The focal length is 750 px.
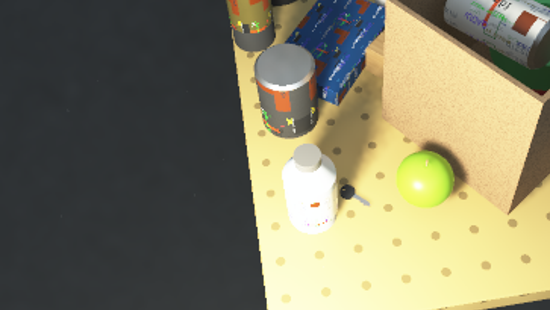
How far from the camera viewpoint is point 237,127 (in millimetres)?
2034

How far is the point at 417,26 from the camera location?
774mm

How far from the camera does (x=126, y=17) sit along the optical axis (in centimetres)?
230.0

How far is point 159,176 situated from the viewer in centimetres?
197.4

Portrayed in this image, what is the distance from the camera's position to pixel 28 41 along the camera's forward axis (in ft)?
7.488

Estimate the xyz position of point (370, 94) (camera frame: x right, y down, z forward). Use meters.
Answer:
(0.127, -0.081, 0.993)

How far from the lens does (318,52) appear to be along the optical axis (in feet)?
3.291

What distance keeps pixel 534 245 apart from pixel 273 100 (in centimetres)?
34.2

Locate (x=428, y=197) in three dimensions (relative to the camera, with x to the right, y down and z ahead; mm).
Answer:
(173, 48, 854)

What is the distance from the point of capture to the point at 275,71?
88.8 cm

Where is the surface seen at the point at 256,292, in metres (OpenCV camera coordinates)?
(-0.042, 0.318, 1.776)

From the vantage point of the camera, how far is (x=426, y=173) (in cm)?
85.1

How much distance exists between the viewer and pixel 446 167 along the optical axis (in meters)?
0.859
